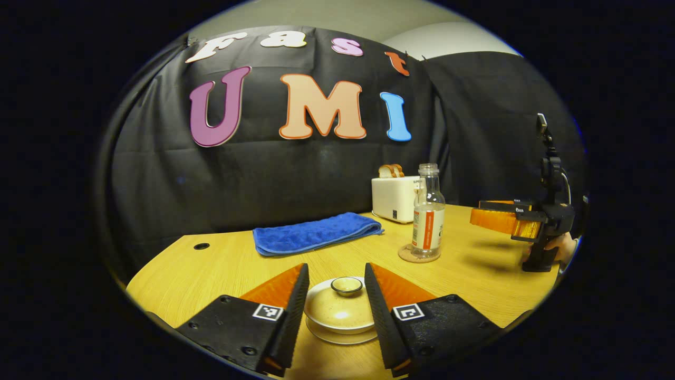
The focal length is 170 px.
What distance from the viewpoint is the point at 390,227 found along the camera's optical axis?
502 mm

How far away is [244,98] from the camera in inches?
17.78

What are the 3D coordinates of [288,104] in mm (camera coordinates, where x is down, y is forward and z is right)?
(-367, 517, -173)

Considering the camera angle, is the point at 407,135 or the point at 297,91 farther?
the point at 407,135

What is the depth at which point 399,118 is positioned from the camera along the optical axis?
0.68m

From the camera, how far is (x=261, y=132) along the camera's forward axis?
510 mm

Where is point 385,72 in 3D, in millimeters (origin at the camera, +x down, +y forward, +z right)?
(-716, 638, 258)

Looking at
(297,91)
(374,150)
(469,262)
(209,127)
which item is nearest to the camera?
(469,262)

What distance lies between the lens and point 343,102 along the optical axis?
59.0 cm

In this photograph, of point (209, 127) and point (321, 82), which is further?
point (321, 82)

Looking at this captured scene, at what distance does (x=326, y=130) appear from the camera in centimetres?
59.1

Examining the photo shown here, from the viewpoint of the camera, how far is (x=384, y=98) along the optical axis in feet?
2.13

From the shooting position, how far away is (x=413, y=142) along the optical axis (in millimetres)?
719

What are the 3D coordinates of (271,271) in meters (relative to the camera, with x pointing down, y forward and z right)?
(0.174, 0.283, -0.127)

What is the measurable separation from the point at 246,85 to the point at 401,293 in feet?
2.44

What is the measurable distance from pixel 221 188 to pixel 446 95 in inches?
44.12

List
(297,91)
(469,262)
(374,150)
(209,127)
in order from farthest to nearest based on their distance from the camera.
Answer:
1. (374,150)
2. (297,91)
3. (209,127)
4. (469,262)

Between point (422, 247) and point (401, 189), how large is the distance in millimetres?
269

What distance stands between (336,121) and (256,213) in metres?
0.49

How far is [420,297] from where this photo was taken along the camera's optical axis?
77 mm

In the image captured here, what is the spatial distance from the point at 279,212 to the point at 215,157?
33.2cm

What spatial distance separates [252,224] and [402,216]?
52.5cm

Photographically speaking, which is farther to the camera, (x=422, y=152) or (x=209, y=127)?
(x=422, y=152)
